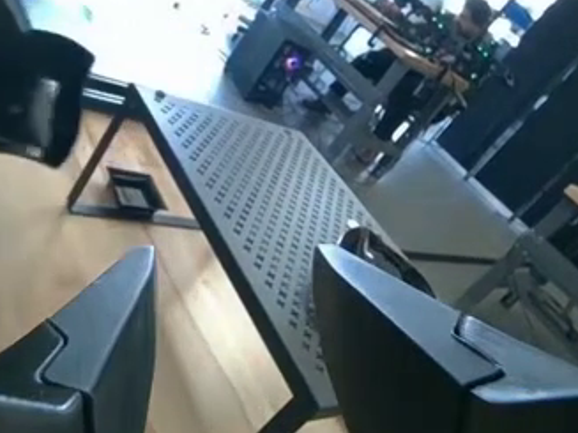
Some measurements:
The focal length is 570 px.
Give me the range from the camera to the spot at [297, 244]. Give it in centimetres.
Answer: 45.3 cm
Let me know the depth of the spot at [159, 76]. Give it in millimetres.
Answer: 3333 mm
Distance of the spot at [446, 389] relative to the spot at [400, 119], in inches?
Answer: 155.0 in
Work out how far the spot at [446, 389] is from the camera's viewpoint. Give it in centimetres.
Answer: 6.7 cm
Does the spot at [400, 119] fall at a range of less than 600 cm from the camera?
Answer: Yes
